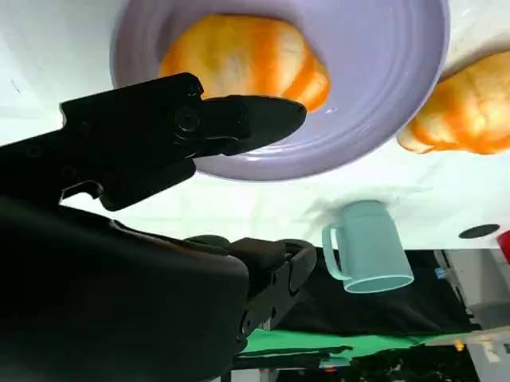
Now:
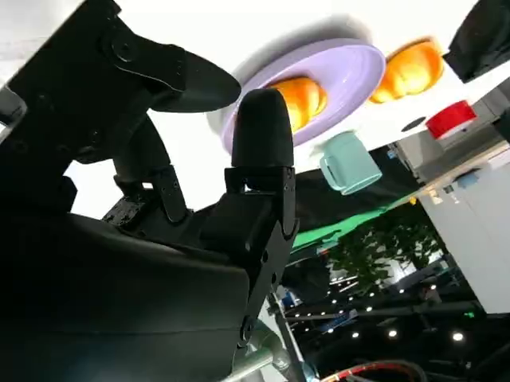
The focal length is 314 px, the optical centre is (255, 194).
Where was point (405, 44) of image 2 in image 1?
[494, 43]
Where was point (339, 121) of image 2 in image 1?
[353, 158]
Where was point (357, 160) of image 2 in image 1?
[380, 246]
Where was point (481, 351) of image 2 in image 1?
out of view
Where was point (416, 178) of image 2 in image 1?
[469, 316]
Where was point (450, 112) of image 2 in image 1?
out of view
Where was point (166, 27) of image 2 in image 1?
out of view
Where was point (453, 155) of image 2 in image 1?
out of view
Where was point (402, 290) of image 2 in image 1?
out of view
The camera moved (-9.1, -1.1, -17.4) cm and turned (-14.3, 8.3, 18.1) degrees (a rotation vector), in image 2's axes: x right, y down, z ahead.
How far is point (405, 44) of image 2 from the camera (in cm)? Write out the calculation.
Match in image 1: (494, 43)
Lens distortion: small
With the camera's turn undone = (494, 43) rotated by (14.3, -8.3, -18.1) degrees = (392, -120)
Parallax in y = -120 - 44 = -164 px
Pixels from centre = -120 - 194 = -314 px
Depth = (focal length · move down - pixels from centre · move ahead) / parallax = (314 · (-1.1) - (-314) · (-17.4)) / (-164) = (-345.4 - 5463.6) / (-164) = -5809 / (-164) = 35.4 cm
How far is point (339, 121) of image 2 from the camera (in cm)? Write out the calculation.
Match in image 1: (353, 158)
Lens distortion: small
With the camera's turn undone = (353, 158) rotated by (14.3, -8.3, -18.1) degrees = (282, 55)
Parallax in y = 55 - 121 = -66 px
Pixels from centre = 55 - 194 = -139 px
Depth = (focal length · move down - pixels from centre · move ahead) / parallax = (314 · (-1.1) - (-139) · (-17.4)) / (-66) = (-345.4 - 2418.6) / (-66) = -2764 / (-66) = 41.9 cm
